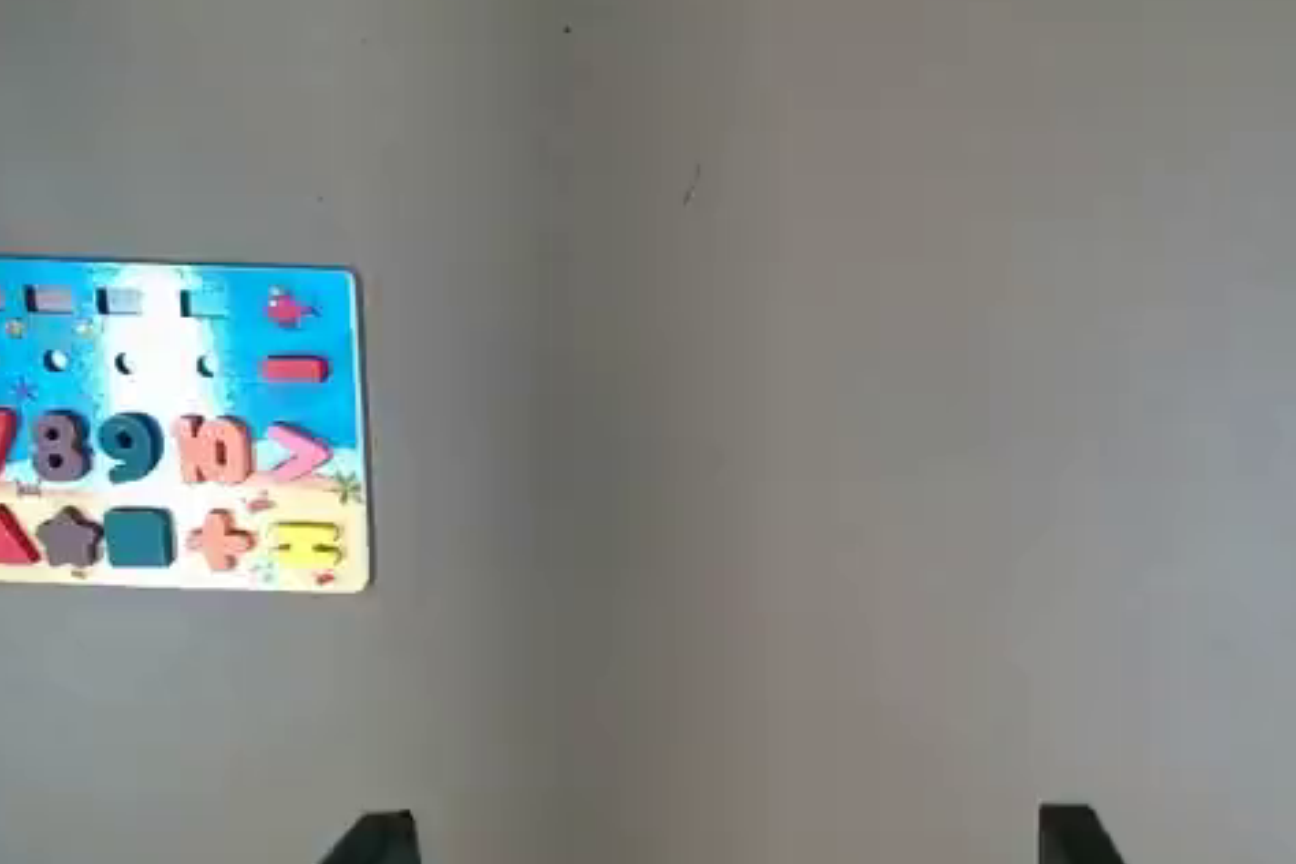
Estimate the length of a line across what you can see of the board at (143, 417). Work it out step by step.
Real size ≈ 18.0 cm
Endpoints: (138, 586), (149, 264)
Size in pixels = √((149 − 138)² + (586 − 264)²) = 322 px
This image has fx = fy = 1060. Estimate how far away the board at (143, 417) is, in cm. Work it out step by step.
Depth = focal length × real size ÷ size in pixels = 1060 × 18.0 ÷ 322 = 59.3 cm
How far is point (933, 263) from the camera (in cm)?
55.0
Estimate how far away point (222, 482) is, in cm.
57.7
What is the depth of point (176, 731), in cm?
60.8
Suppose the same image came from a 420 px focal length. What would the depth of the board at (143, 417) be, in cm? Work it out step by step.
Depth = focal length × real size ÷ size in pixels = 420 × 18.0 ÷ 322 = 23.5 cm
